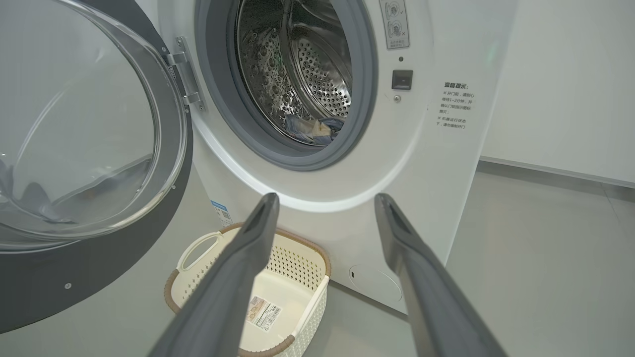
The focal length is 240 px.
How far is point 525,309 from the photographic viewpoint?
505 mm

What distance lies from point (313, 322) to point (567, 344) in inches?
19.46

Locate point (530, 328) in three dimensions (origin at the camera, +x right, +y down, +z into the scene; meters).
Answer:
(0.433, 0.266, 0.472)

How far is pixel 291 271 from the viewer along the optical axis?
58.6cm

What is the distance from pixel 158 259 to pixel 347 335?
590 millimetres

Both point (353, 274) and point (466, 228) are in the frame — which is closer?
point (353, 274)

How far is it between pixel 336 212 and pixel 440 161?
19.4cm

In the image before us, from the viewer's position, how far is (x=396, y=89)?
0.942ft

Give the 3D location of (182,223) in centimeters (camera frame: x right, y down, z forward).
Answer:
(-47.7, 9.2, 85.0)

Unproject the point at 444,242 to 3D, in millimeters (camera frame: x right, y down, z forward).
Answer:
(182, 64, 346)

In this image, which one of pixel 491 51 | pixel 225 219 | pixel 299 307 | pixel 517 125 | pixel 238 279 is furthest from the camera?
pixel 517 125

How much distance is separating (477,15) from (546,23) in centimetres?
72.6

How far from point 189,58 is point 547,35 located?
92.2 centimetres

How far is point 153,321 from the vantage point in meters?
0.560

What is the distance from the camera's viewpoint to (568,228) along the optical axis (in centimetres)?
67.4

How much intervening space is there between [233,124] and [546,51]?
0.885 m

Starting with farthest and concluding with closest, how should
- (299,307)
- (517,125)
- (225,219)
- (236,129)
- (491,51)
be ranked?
(517,125), (225,219), (299,307), (236,129), (491,51)

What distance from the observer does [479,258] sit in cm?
62.6

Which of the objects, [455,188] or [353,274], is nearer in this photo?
[455,188]

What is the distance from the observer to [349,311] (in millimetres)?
544

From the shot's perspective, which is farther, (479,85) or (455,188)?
(455,188)

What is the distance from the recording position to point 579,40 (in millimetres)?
609

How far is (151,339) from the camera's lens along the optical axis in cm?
51.4
